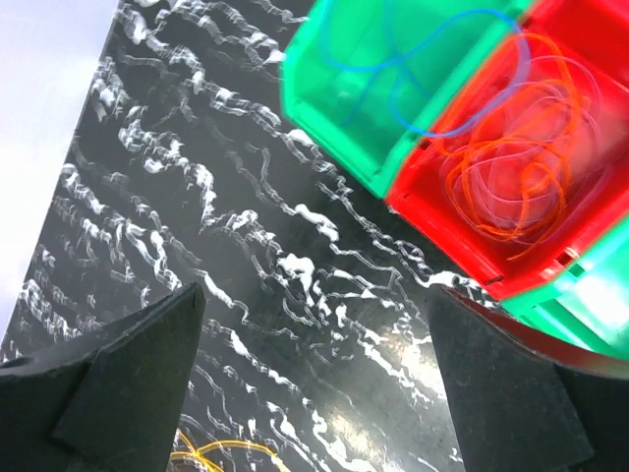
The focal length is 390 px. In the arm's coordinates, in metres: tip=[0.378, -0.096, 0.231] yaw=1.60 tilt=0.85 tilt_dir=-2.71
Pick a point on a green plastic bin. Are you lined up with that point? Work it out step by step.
Green plastic bin: pixel (321, 93)
Where the gripper would land if lowered straight down: (416, 237)
Error right in the picture ≈ -0.081 m
Error up in the picture ≈ 0.129 m
Picture right, in the arm's axes = (cos(yaw), sin(yaw)) = (cos(1.60), sin(1.60)) = (-0.029, 1.000)
Picture up, in the arm's axes = (-sin(yaw), cos(yaw)) = (-1.000, -0.029)
Move = error right × picture right + error up × picture up = -0.081 × (-0.029, 1.000) + 0.129 × (-1.000, -0.029) = (-0.127, -0.085) m
New position = tip + move = (0.378, -0.096) + (-0.127, -0.085) = (0.251, -0.181) m
Distance to move = √((-0.127)² + (-0.085)²) = 0.153 m
Lined up (within 0.02 m)? 0.153 ≥ 0.02, so no
